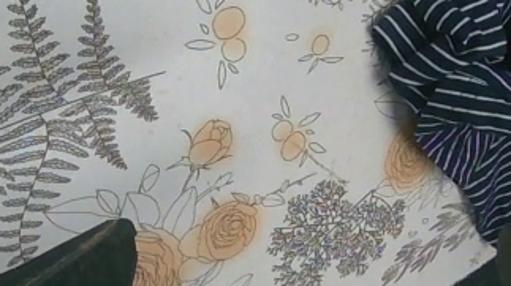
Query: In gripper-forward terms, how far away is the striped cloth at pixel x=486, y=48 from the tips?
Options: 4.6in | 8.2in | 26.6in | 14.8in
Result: 4.6in
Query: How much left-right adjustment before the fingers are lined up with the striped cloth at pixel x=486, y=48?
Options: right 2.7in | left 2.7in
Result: right 2.7in
